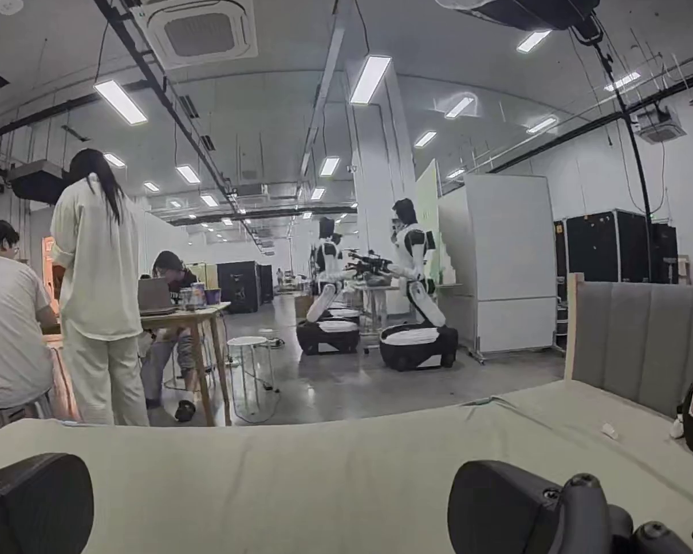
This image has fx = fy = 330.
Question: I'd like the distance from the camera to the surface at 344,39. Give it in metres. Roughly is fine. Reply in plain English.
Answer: The depth of the surface at 344,39 is 4.6 meters.

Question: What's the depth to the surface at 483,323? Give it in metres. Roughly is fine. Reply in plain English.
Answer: From the lens, the surface at 483,323 is about 3.0 meters away.

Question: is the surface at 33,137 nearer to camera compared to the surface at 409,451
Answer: Nope

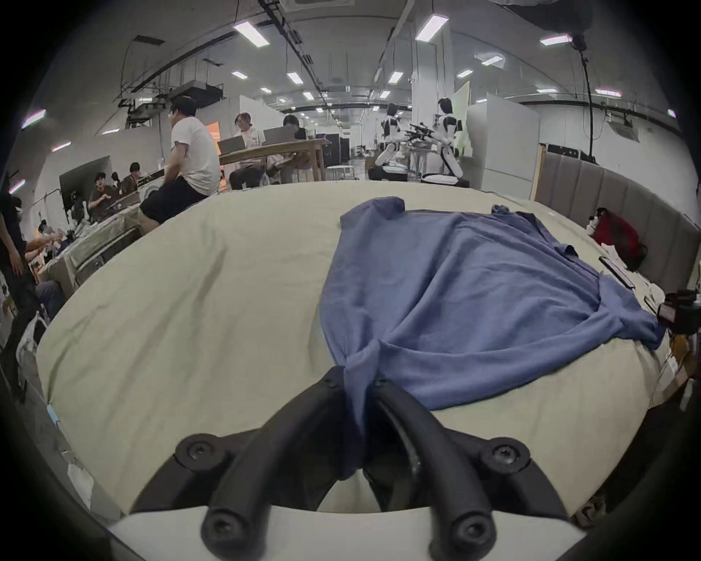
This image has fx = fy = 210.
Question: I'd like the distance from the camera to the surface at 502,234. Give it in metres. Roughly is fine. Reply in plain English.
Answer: The depth of the surface at 502,234 is 0.3 meters.

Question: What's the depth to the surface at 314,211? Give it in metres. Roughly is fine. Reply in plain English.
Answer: From the lens, the surface at 314,211 is about 0.5 meters away.

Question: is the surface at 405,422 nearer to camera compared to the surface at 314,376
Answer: Yep

